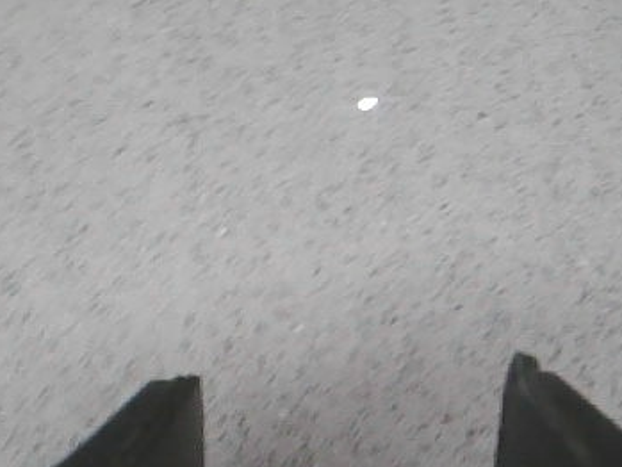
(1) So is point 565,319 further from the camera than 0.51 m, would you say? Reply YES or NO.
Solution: NO
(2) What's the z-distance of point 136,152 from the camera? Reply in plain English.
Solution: The distance between the camera and point 136,152 comes out to 0.366 m.
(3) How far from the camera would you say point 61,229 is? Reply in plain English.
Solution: The distance between the camera and point 61,229 comes out to 0.352 m.
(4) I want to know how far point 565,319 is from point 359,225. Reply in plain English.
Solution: Point 565,319 and point 359,225 sit about 0.088 m from each other.
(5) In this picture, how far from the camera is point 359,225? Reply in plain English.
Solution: Along the camera's viewing axis, point 359,225 is 0.349 m out.
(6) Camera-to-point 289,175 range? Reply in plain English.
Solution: Point 289,175 lies at roughly 0.359 m from the camera.
